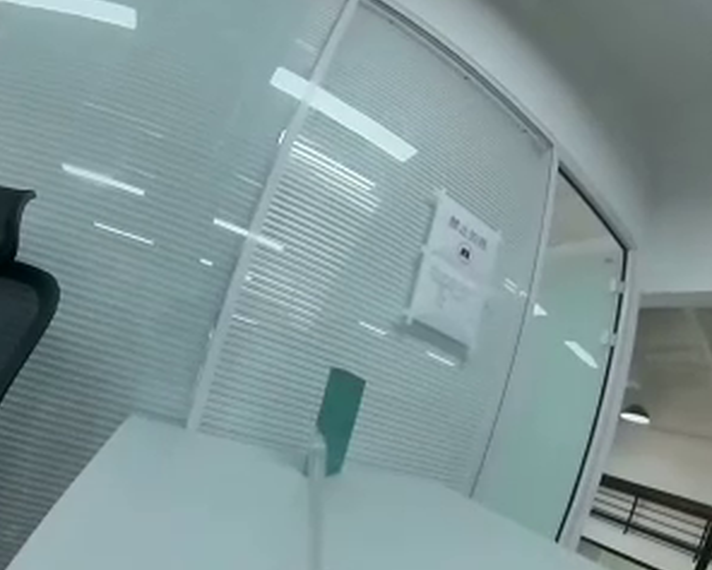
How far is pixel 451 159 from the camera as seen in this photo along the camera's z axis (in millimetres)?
1364

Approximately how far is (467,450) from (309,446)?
64.5 centimetres

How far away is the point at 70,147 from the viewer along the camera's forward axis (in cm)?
79.7

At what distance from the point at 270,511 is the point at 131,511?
208 millimetres

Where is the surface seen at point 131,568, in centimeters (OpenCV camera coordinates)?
(-18.7, 22.2, 20.1)

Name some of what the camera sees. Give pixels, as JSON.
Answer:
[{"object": "card", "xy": [311, 513]}]

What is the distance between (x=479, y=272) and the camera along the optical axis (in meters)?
1.34

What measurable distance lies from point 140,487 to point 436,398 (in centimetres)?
99.7

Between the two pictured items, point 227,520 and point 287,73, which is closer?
point 227,520

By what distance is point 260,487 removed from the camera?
0.53 metres

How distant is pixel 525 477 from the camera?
1.41 m

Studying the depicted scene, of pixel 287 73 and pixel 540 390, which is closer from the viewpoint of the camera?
pixel 287 73

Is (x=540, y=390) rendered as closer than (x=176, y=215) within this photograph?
No

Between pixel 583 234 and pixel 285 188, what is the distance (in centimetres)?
160.0

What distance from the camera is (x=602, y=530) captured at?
68.72 inches

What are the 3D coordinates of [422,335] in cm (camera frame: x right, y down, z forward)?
(21.8, 15.9, 118.7)

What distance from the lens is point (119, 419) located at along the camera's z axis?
2.413ft

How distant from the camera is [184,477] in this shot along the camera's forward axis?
1.504 ft
